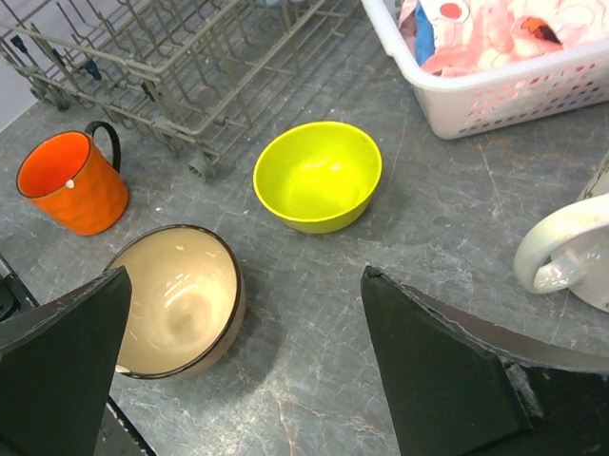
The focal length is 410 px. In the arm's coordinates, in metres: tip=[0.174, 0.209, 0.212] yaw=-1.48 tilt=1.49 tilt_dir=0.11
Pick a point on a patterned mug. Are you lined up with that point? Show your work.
Patterned mug: at (594, 237)
Spot straight below the gripper: (322, 396)
Error right in the picture ≈ 0.178 m
Error up in the picture ≈ 0.061 m
Picture right, in the arm's axes = (cos(yaw), sin(yaw)) = (cos(-1.48), sin(-1.48)) = (0.091, -0.996)
Picture up, in the arm's axes = (-sin(yaw), cos(yaw)) = (0.996, 0.091)
Move = error right · picture right + error up · picture up = 0.178 · (0.091, -0.996) + 0.061 · (0.996, 0.091) = (0.077, -0.172) m
Target = tip + move = (0.174, 0.209) + (0.077, -0.172) = (0.251, 0.037) m
Length of the move = √(0.077² + (-0.172)²) = 0.188 m
Lined up (within 0.02 m)? 0.188 ≥ 0.02, so no
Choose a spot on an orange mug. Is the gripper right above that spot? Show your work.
Orange mug: at (70, 182)
Spot straight below the gripper: (322, 396)
Error right in the picture ≈ -0.212 m
Error up in the picture ≈ 0.192 m
Picture right, in the arm's axes = (cos(yaw), sin(yaw)) = (cos(-1.48), sin(-1.48)) = (0.091, -0.996)
Picture up, in the arm's axes = (-sin(yaw), cos(yaw)) = (0.996, 0.091)
Move = error right · picture right + error up · picture up = -0.212 · (0.091, -0.996) + 0.192 · (0.996, 0.091) = (0.172, 0.229) m
Target = tip + move = (0.174, 0.209) + (0.172, 0.229) = (0.346, 0.438) m
Length of the move = √(0.172² + 0.229²) = 0.286 m
Lined up (within 0.02 m)? 0.286 ≥ 0.02, so no
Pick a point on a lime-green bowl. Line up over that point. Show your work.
Lime-green bowl: at (320, 165)
Spot straight below the gripper: (322, 396)
Error right in the picture ≈ 0.021 m
Error up in the picture ≈ 0.214 m
Picture right, in the arm's axes = (cos(yaw), sin(yaw)) = (cos(-1.48), sin(-1.48)) = (0.091, -0.996)
Picture up, in the arm's axes = (-sin(yaw), cos(yaw)) = (0.996, 0.091)
Move = error right · picture right + error up · picture up = 0.021 · (0.091, -0.996) + 0.214 · (0.996, 0.091) = (0.215, -0.001) m
Target = tip + move = (0.174, 0.209) + (0.215, -0.001) = (0.389, 0.208) m
Length of the move = √(0.215² + (-0.001)²) = 0.215 m
Already lined up (within 0.02 m)? 0.215 ≥ 0.02, so no
